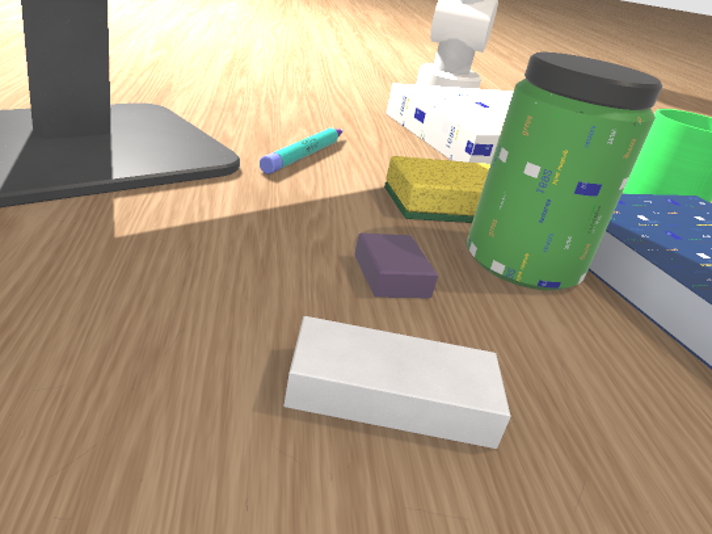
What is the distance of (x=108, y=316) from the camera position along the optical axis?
0.301 m

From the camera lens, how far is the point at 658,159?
0.587 m

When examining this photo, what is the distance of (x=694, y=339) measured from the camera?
0.378m

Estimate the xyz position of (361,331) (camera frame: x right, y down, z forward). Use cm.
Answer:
(0.2, 3.2, 29.5)

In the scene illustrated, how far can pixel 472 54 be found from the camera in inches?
33.32

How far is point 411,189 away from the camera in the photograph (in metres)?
0.465

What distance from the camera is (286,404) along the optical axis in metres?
0.268

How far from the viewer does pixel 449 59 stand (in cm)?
84.2

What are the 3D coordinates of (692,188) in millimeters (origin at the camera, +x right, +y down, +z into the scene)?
(311, -73, 582)

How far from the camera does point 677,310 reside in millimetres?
389

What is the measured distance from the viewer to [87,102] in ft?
1.541
